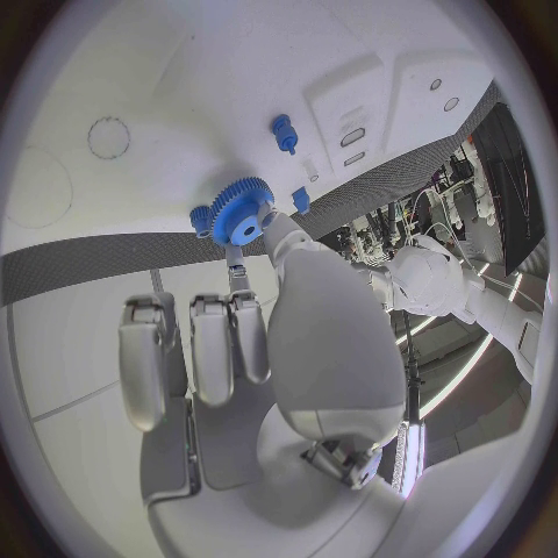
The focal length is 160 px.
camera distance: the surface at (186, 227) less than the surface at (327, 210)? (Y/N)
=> Y.
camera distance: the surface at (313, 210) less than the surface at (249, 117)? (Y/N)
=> N.
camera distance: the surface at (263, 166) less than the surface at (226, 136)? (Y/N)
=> N.
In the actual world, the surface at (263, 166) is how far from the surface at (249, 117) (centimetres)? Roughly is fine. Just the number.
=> 5
